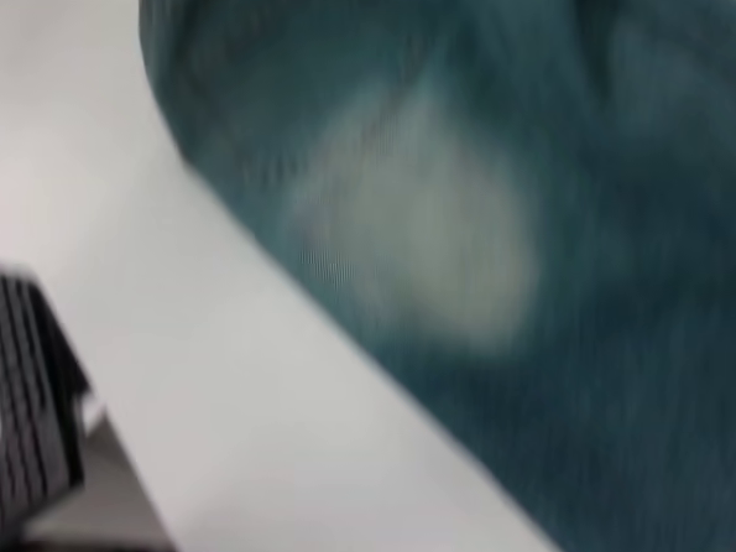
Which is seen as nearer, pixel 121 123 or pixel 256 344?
pixel 256 344

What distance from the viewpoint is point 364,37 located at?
369 mm

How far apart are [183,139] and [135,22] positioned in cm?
12.2

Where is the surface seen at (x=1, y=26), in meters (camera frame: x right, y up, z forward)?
(-0.280, 0.191, 0.586)

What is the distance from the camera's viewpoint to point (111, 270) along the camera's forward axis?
41.8 centimetres

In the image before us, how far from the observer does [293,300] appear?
0.343 m

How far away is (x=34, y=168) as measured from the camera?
491 mm

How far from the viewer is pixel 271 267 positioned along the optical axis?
0.357m

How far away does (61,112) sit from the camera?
49.7cm

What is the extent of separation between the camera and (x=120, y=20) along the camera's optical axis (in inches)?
19.64

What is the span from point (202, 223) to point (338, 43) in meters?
0.115

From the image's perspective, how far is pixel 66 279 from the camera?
0.438m

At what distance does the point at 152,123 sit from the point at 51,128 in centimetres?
9.8

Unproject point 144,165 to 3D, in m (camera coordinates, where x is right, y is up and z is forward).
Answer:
(-0.128, 0.063, 0.433)

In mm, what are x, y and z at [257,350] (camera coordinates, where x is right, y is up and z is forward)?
(-51, -34, 344)

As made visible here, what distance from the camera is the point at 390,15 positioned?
1.192 ft

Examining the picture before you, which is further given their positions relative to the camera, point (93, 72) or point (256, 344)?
point (93, 72)

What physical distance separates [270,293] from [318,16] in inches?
5.85

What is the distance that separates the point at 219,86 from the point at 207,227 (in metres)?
0.082

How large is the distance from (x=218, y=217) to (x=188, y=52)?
0.345 feet
